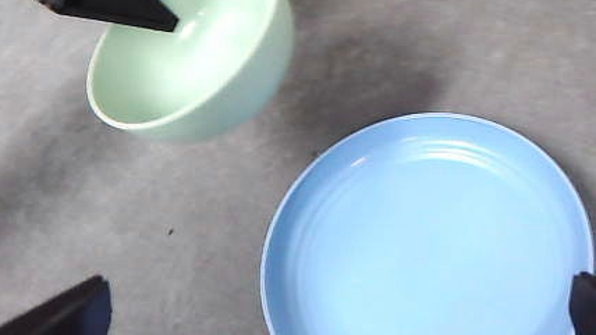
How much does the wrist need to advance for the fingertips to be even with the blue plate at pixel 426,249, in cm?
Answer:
24.2
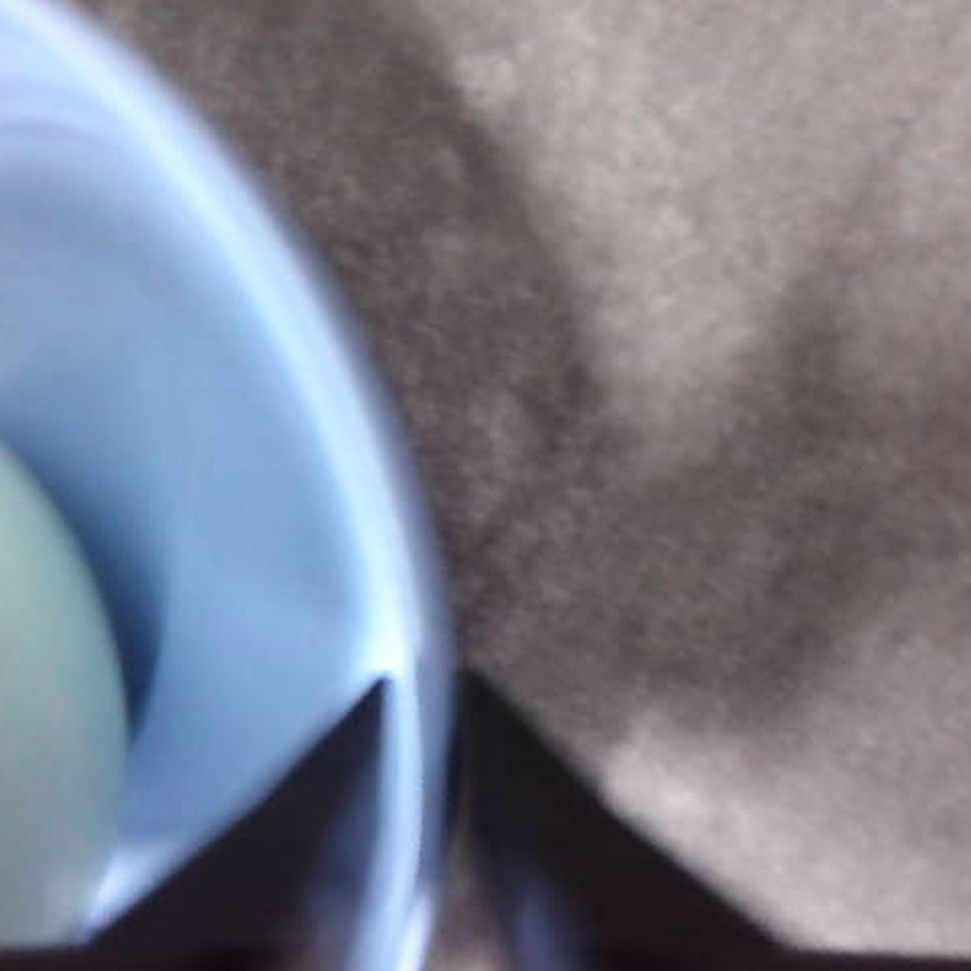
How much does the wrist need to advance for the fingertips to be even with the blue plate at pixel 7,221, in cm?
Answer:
3.0
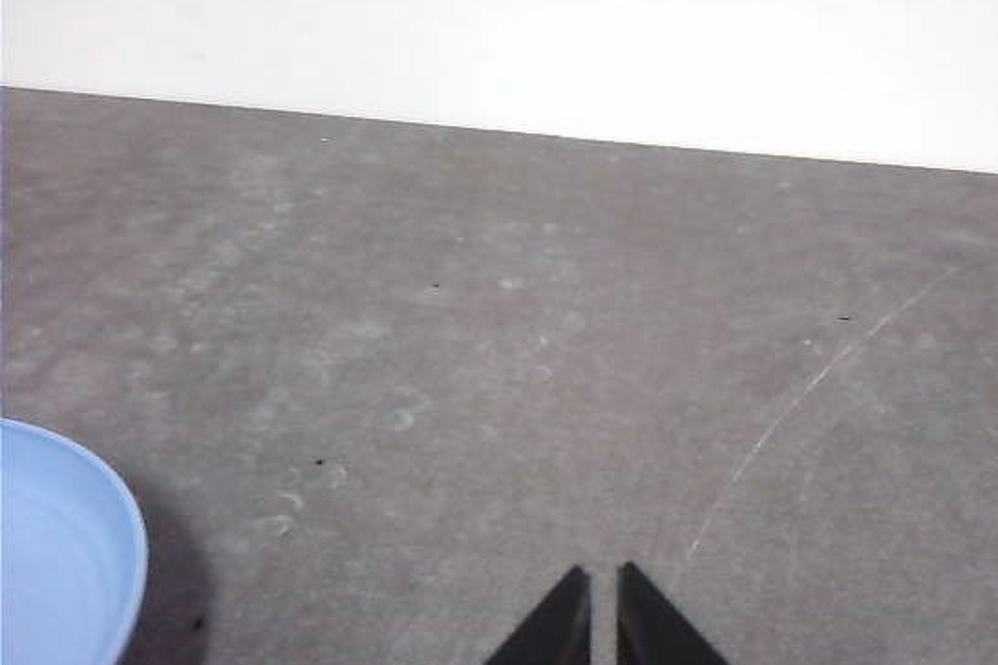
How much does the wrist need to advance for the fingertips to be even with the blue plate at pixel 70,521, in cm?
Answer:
13.2
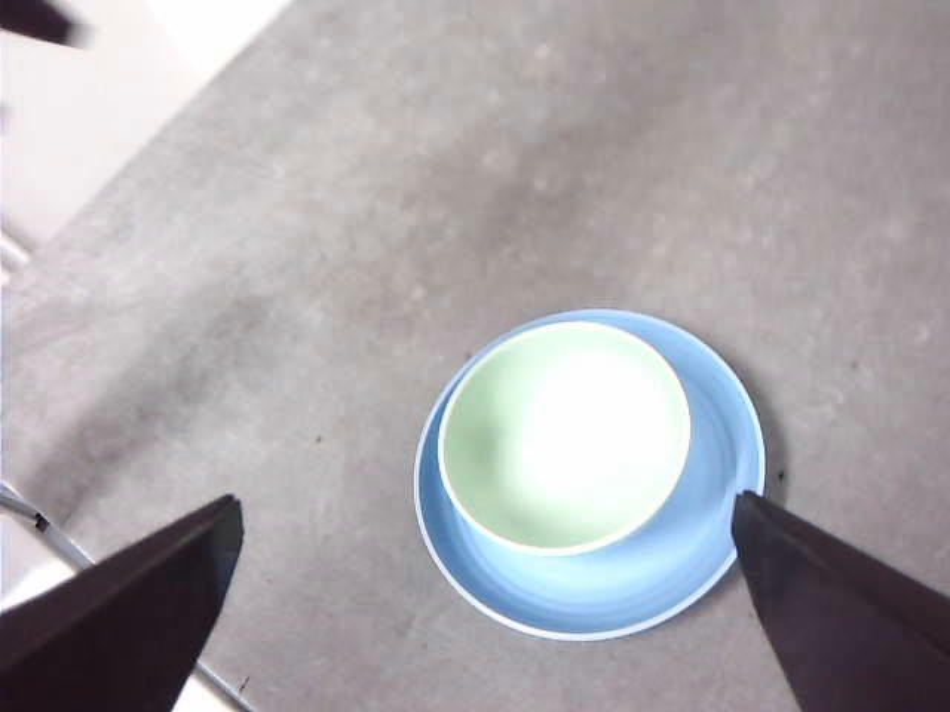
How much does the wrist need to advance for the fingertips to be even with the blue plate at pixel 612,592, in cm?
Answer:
18.3
